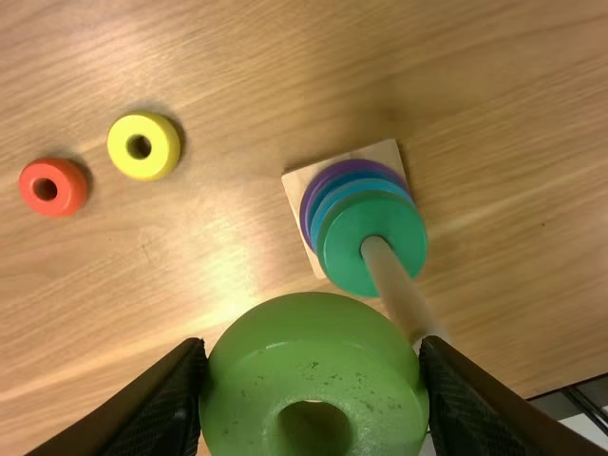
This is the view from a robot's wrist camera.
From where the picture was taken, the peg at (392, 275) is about 14.8 cm away.
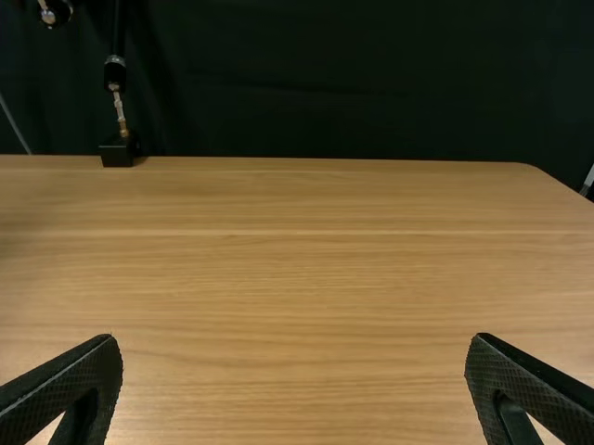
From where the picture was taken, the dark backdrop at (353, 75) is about 65.5 cm away.
